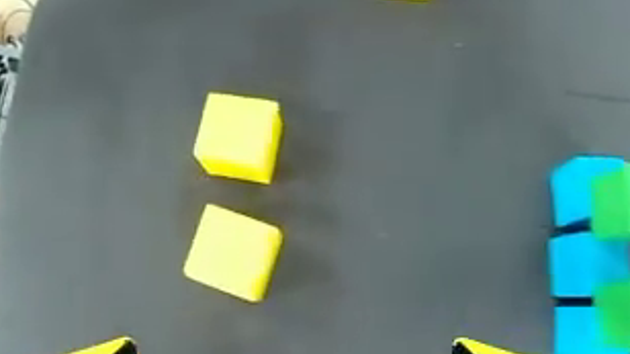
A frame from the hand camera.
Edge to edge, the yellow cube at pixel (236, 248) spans 34 millimetres.
